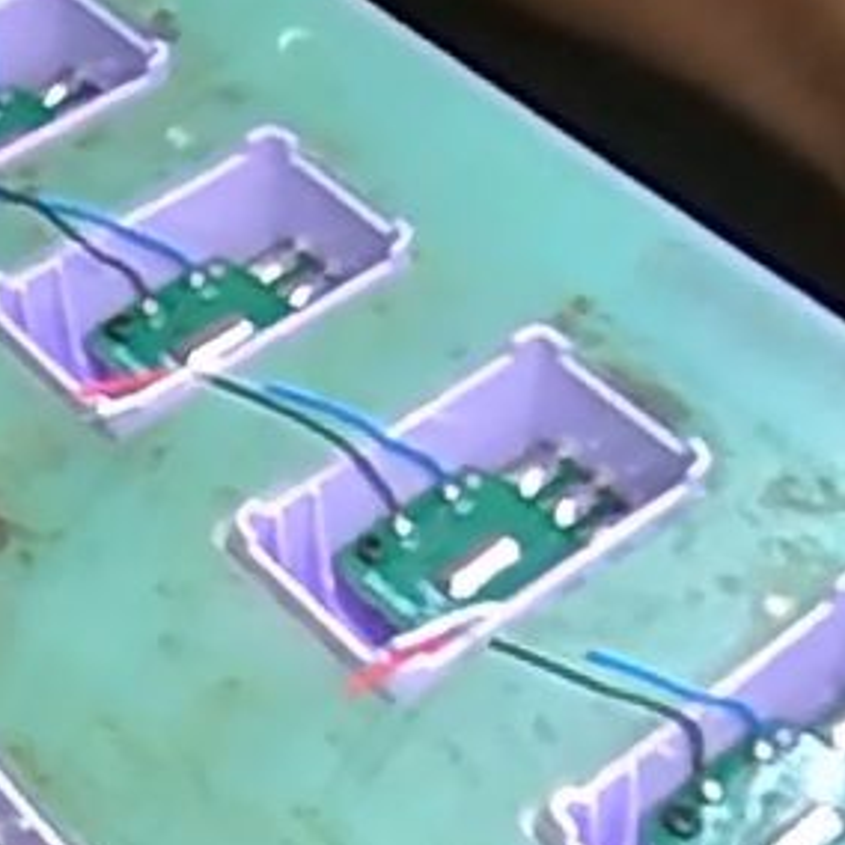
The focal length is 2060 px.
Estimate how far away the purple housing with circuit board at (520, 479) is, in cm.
15.1
